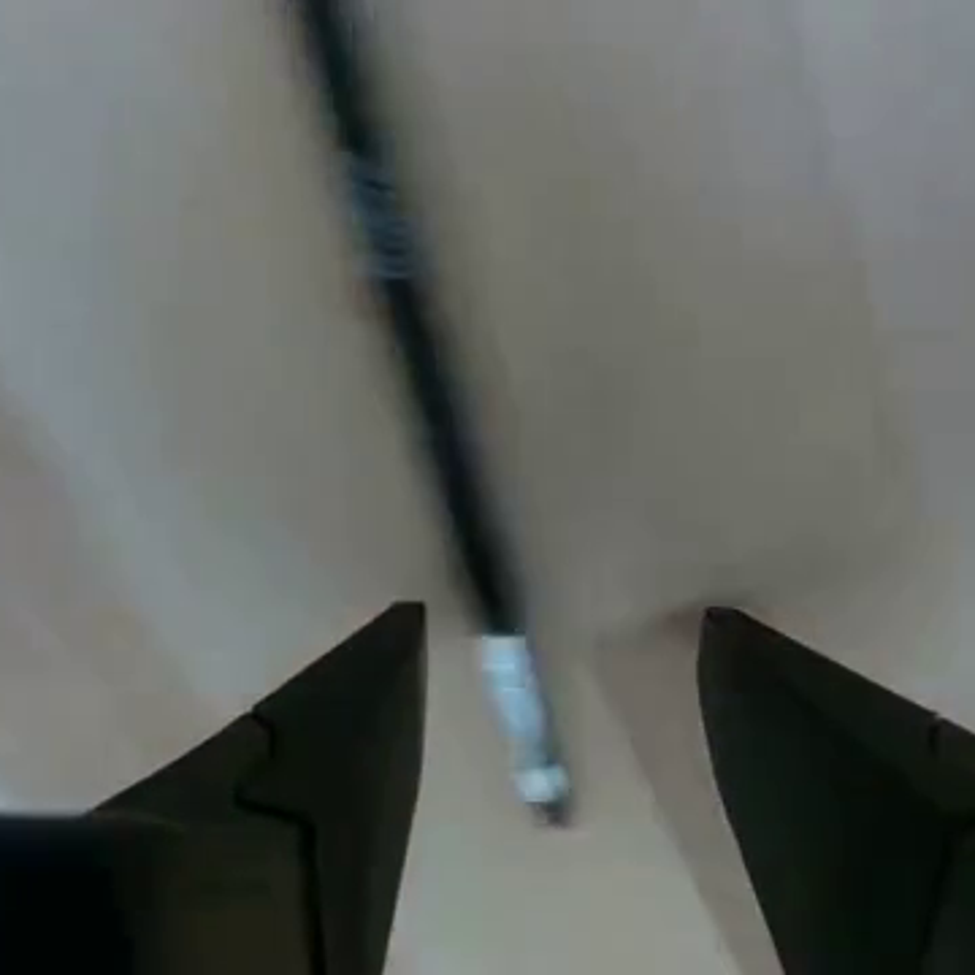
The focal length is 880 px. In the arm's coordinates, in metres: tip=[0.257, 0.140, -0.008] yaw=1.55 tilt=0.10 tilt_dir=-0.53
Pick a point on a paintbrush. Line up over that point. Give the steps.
Paintbrush: at (418, 353)
Where the gripper would land: (568, 620)
Gap right in the image: about -0.019 m
Gap up in the image: about 0.036 m
Image right, in the arm's axes = (cos(yaw), sin(yaw)) = (cos(1.55), sin(1.55)) = (0.021, 1.000)
Image up, in the arm's axes = (-sin(yaw), cos(yaw)) = (-1.000, 0.021)
Move = gap right * image right + gap up * image up = -0.019 * (0.021, 1.000) + 0.036 * (-1.000, 0.021) = (-0.036, -0.018) m
Goal = tip + move = (0.257, 0.140) + (-0.036, -0.018) = (0.221, 0.122) m
Length of the move = sqrt((-0.036)^2 + (-0.018)^2) = 0.040 m
Lined up already (within 0.02 m)? 0.040 >= 0.02, so no
